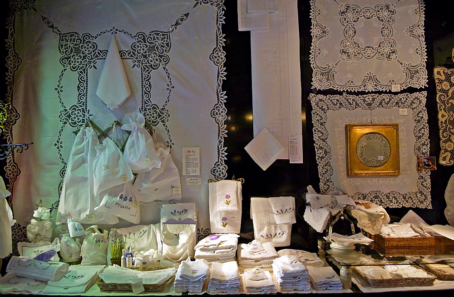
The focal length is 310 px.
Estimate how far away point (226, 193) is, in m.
2.99
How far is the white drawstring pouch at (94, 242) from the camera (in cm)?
287.1
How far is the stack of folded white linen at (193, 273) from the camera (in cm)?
242.6
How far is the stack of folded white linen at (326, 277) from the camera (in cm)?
242.8
